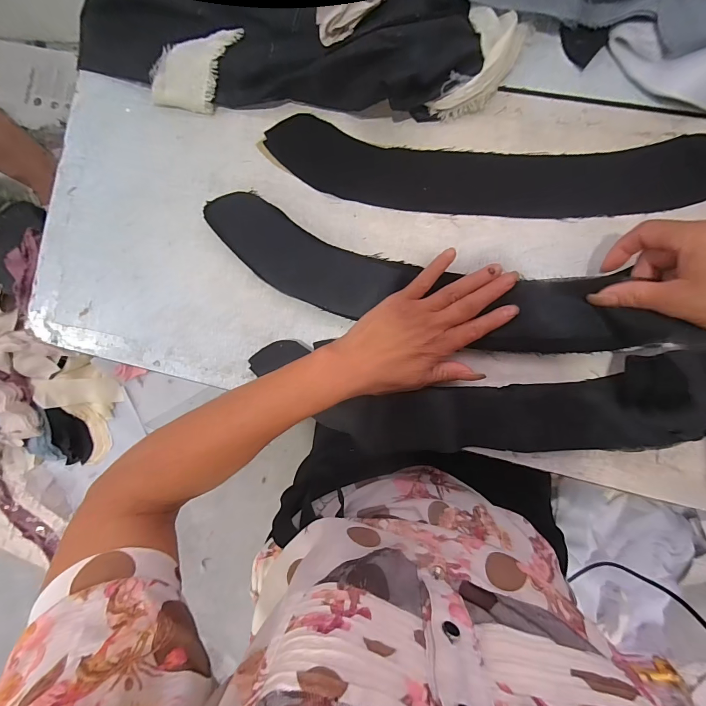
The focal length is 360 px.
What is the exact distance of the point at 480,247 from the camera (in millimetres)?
340

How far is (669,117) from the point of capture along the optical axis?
1.059 feet

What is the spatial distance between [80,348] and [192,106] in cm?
27.9

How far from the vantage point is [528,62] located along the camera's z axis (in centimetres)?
33.3

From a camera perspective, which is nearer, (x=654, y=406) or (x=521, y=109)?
(x=654, y=406)

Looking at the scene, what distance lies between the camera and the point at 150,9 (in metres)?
0.358

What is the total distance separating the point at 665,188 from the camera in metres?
0.319

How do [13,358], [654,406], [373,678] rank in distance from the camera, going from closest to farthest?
[373,678] < [654,406] < [13,358]

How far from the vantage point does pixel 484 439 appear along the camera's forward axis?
0.315m

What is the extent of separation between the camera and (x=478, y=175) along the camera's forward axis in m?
0.342

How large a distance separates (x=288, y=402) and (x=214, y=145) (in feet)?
0.931

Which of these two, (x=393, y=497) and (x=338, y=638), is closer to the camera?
(x=338, y=638)

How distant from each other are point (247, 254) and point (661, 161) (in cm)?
38.2

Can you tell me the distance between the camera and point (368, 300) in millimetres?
326

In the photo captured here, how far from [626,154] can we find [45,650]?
52.8 cm

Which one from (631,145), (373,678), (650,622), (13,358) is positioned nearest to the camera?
(373,678)

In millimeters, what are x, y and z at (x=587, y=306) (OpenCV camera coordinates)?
(196, -39, 301)

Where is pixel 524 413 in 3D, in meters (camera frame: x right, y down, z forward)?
(0.150, 0.052, 0.314)

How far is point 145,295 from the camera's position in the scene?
37.9cm

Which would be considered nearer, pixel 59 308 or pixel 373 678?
pixel 373 678

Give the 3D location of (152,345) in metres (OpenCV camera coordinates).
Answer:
(-0.212, -0.008, 0.381)

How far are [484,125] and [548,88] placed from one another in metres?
0.064

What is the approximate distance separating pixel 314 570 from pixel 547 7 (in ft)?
1.617
